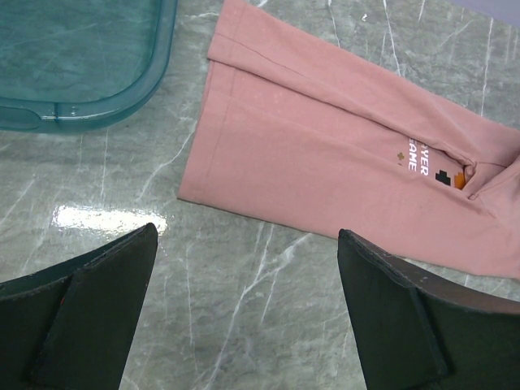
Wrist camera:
Operator: how far sideways is the pink fabric seen at (313, 137) from the tool tip
Tell me briefly.
Robot: Best guess: 70 millimetres to the right.
Operator: Check whether the marble seen at (244, 309) sits less than 360 millimetres away from the jaw tips. (yes/no)
Robot: yes
Operator: How far must you still advance to be level with the pink fabric seen at (313, 137)? Tell me briefly.
Robot: Looks like 227 millimetres.
